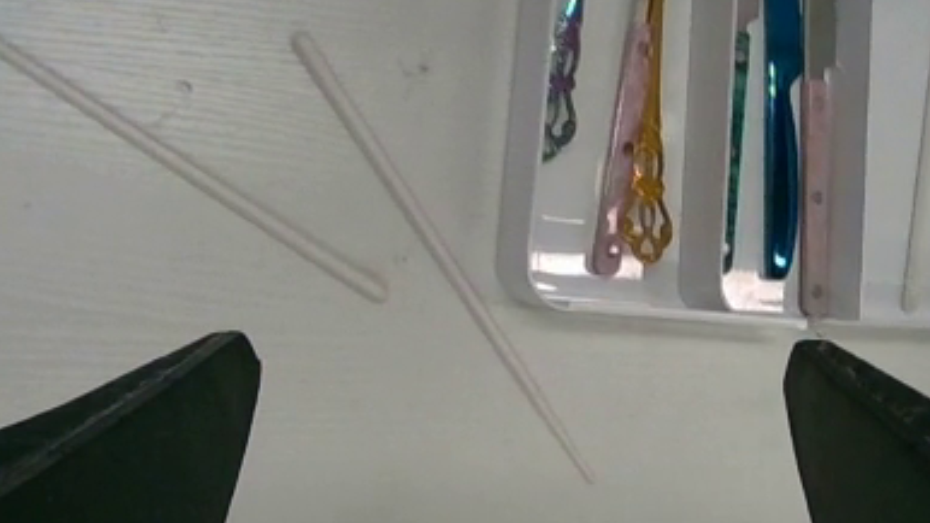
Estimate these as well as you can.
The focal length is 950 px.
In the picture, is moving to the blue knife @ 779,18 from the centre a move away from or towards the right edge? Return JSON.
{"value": "towards"}
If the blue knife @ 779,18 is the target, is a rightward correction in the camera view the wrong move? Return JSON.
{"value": "no"}
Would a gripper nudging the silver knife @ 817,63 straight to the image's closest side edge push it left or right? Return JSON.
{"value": "right"}
